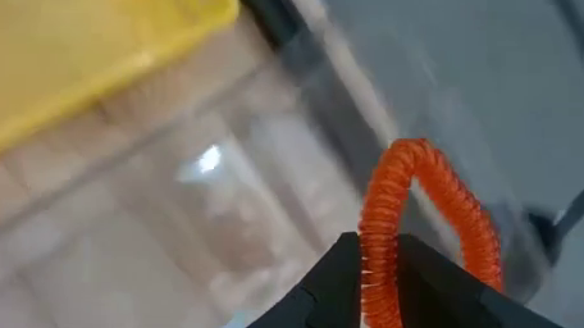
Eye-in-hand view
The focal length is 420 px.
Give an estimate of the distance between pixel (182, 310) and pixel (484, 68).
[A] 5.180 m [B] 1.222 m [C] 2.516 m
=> B
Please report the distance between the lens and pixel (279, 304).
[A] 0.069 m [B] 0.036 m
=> A
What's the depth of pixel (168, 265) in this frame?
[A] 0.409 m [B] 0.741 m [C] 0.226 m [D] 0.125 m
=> C
